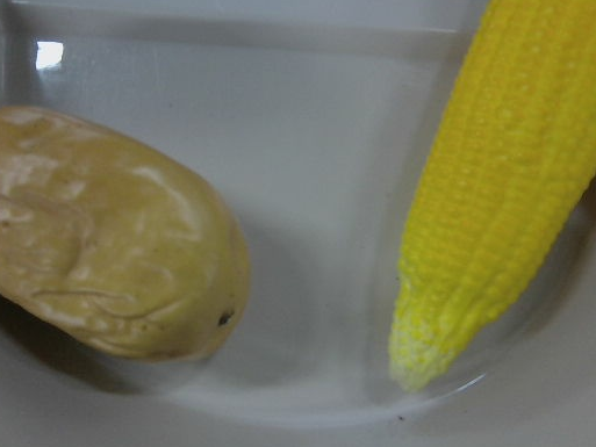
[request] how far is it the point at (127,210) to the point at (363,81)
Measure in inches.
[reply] 4.0 in
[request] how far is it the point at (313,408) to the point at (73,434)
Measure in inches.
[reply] 3.0 in
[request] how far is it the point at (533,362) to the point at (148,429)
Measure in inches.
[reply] 4.7 in
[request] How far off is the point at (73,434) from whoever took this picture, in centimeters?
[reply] 13.9 cm
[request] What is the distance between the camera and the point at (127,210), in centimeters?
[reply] 13.1 cm
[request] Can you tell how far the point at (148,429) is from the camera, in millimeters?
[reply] 158 mm
